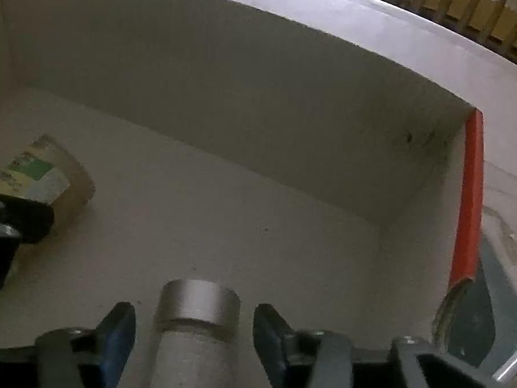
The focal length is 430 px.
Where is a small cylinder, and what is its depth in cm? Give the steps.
Position in the image: (197, 317)
Edge pixels: (155, 351), (234, 361)
Size in pixels = √((234 − 155)² + (361 − 351)²) = 80 px
Real size ≈ 3.5 cm
Distance from the camera = focal length × real size ÷ size in pixels = 430 × 3.5 ÷ 80 = 18.8 cm
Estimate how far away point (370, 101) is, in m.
0.18
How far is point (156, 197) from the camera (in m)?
0.25
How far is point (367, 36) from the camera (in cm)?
35.3
